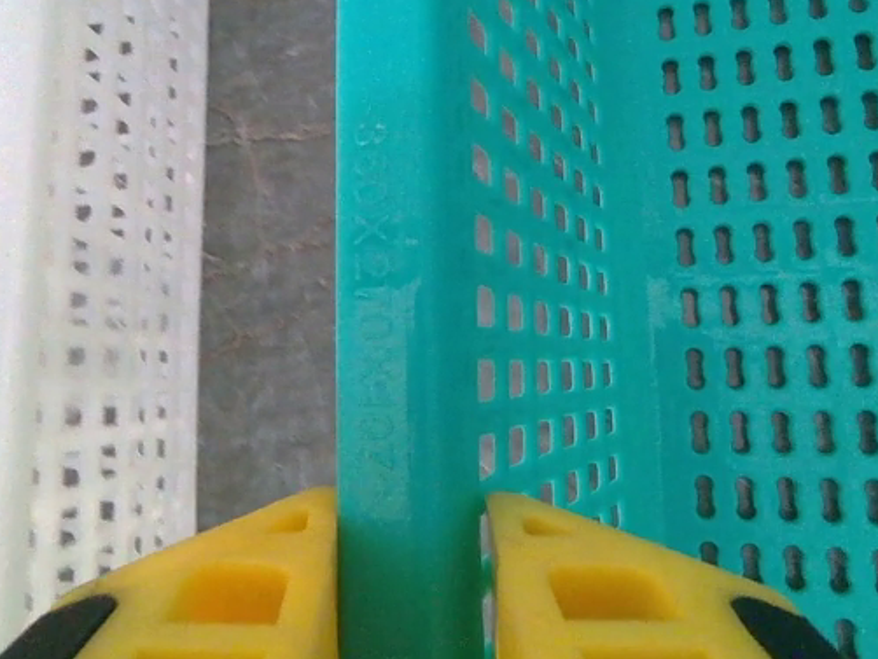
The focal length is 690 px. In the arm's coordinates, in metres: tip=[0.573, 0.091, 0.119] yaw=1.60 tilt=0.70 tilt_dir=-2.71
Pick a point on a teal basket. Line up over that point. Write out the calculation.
Teal basket: pixel (406, 201)
Going straight down, the gripper lands at: (424, 522)
Offset right in the picture ≈ 0.004 m
Offset up in the picture ≈ 0.040 m
Picture right, in the arm's axes = (cos(yaw), sin(yaw)) = (cos(1.60), sin(1.60)) = (-0.029, 1.000)
Picture up, in the arm's axes = (-sin(yaw), cos(yaw)) = (-1.000, -0.029)
Move = offset right × picture right + offset up × picture up = 0.004 × (-0.029, 1.000) + 0.040 × (-1.000, -0.029) = (-0.040, 0.003) m
Goal = tip + move = (0.573, 0.091) + (-0.040, 0.003) = (0.533, 0.094) m
Distance to move = √((-0.040)² + 0.003²) = 0.040 m
Lined up before the move (within 0.02 m)? 0.040 ≥ 0.02, so no
